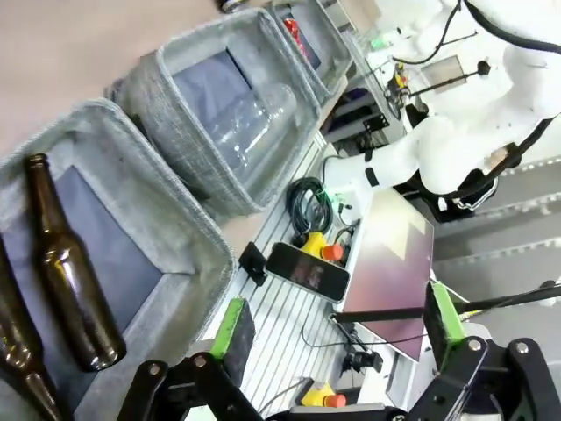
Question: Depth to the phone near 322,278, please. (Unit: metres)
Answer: 0.591 m

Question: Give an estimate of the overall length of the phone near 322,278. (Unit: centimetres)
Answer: 15.9 cm

